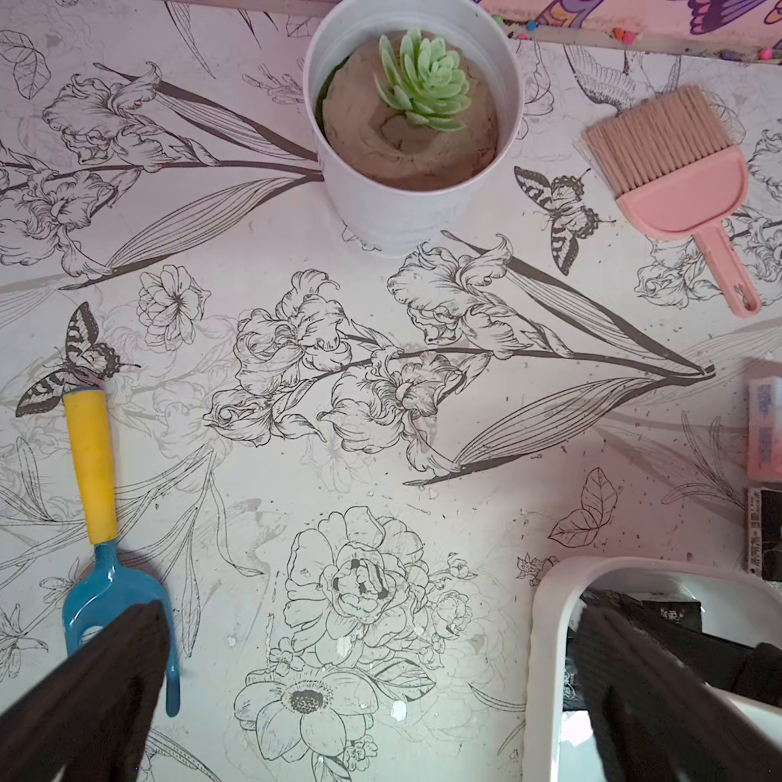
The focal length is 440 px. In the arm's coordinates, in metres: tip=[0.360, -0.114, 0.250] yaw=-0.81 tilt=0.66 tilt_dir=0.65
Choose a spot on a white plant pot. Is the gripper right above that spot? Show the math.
White plant pot: at (410, 121)
Going straight down, the gripper lands at: (351, 517)
Gap right in the picture ≈ 0.031 m
Gap up in the picture ≈ 0.224 m
Picture right, in the arm's axes = (cos(yaw), sin(yaw)) = (cos(-0.81), sin(-0.81)) = (0.689, -0.724)
Picture up, in the arm's axes = (-sin(yaw), cos(yaw)) = (0.724, 0.689)
Move = gap right * picture right + gap up * picture up = 0.031 * (0.689, -0.724) + 0.224 * (0.724, 0.689) = (0.184, 0.132) m
Target = tip + move = (0.360, -0.114) + (0.184, 0.132) = (0.544, 0.018) m
Length of the move = sqrt(0.184^2 + 0.132^2) = 0.226 m
Lined up (within 0.02 m)? 0.226 >= 0.02, so no
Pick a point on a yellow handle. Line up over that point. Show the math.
Yellow handle: at (93, 473)
Going straight down, the gripper lands at: (351, 517)
Gap right in the picture ≈ -0.181 m
Gap up in the picture ≈ 0.032 m
Picture right, in the arm's axes = (cos(yaw), sin(yaw)) = (cos(-0.81), sin(-0.81)) = (0.689, -0.724)
Picture up, in the arm's axes = (-sin(yaw), cos(yaw)) = (0.724, 0.689)
Move = gap right * picture right + gap up * picture up = -0.181 * (0.689, -0.724) + 0.032 * (0.724, 0.689) = (-0.102, 0.153) m
Target = tip + move = (0.360, -0.114) + (-0.102, 0.153) = (0.258, 0.039) m
Length of the move = sqrt((-0.102)^2 + 0.153^2) = 0.184 m
Lined up already (within 0.02 m)? 0.184 >= 0.02, so no
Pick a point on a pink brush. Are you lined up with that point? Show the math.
Pink brush: at (677, 183)
Going straight down, the gripper lands at: (351, 517)
Gap right in the picture ≈ 0.282 m
Gap up in the picture ≈ 0.262 m
Picture right, in the arm's axes = (cos(yaw), sin(yaw)) = (cos(-0.81), sin(-0.81)) = (0.689, -0.724)
Picture up, in the arm's axes = (-sin(yaw), cos(yaw)) = (0.724, 0.689)
Move = gap right * picture right + gap up * picture up = 0.282 * (0.689, -0.724) + 0.262 * (0.724, 0.689) = (0.384, -0.024) m
Target = tip + move = (0.360, -0.114) + (0.384, -0.024) = (0.744, -0.138) m
Length of the move = sqrt(0.384^2 + (-0.024)^2) = 0.385 m
Lined up (within 0.02 m)? 0.385 >= 0.02, so no
